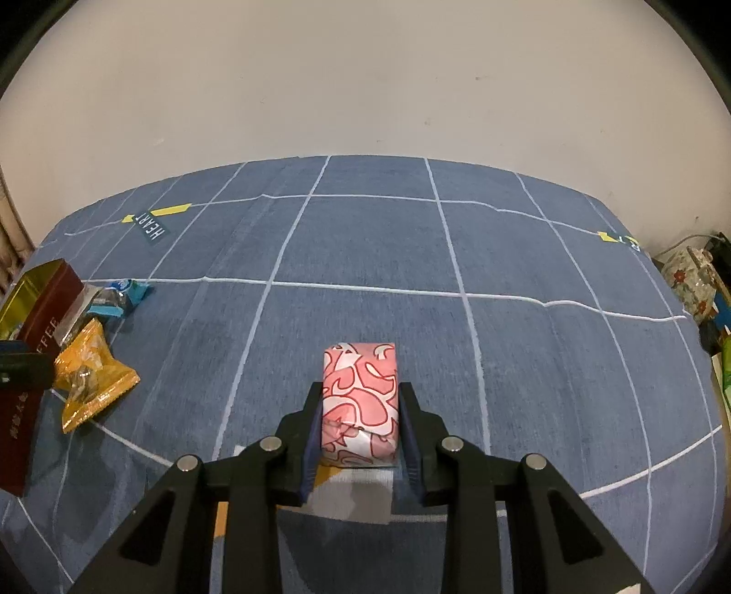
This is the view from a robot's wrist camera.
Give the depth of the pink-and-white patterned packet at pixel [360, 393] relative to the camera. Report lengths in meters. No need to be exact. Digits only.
0.10
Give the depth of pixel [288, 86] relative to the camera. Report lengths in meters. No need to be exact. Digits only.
0.26
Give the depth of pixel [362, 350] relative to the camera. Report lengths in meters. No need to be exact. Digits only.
0.11
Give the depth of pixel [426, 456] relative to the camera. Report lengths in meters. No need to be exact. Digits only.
0.07
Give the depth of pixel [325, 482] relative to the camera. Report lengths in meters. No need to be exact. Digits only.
0.10
